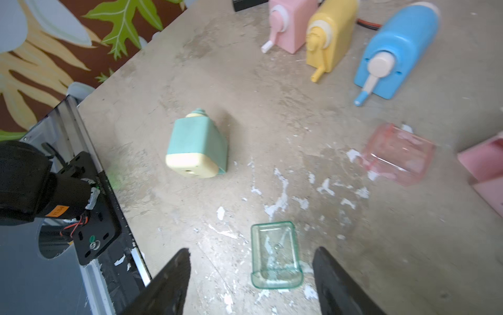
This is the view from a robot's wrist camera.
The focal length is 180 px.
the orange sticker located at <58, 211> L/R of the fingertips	left
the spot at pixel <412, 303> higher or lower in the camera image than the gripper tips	lower
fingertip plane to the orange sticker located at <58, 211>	13.5 cm
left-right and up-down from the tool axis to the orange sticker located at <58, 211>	left by 28.5 cm / down by 9.6 cm
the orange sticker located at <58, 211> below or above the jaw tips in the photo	above
